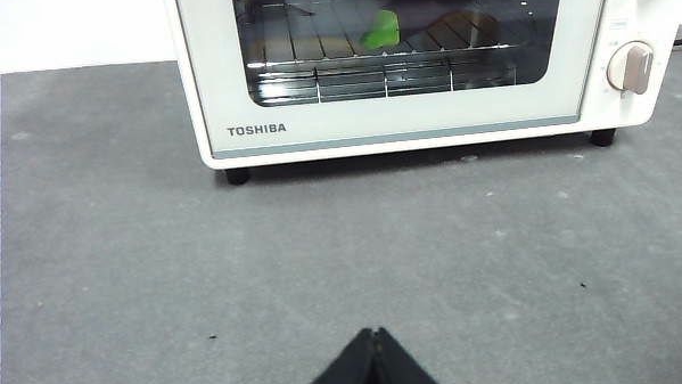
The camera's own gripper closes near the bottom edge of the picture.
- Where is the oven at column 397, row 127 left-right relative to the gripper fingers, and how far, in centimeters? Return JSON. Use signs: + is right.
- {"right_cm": 1.8}
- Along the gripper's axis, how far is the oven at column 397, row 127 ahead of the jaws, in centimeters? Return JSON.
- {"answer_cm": 30.0}
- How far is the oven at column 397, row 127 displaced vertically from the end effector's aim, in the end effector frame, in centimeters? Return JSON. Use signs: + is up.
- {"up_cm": 1.4}
